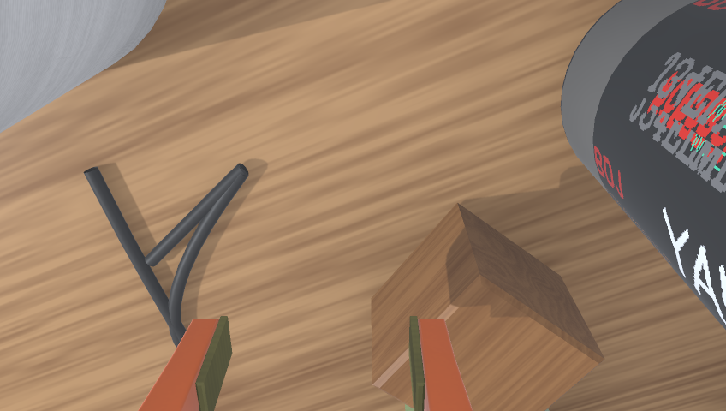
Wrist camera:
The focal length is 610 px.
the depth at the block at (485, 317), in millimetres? approximately 137 mm
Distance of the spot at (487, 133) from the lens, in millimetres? approximately 160 mm
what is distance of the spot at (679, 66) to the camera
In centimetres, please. approximately 10.4 cm
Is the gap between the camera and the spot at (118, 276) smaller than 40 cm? yes
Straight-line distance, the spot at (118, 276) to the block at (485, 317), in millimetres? approximately 108 mm
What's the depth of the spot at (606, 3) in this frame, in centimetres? approximately 14.5 cm
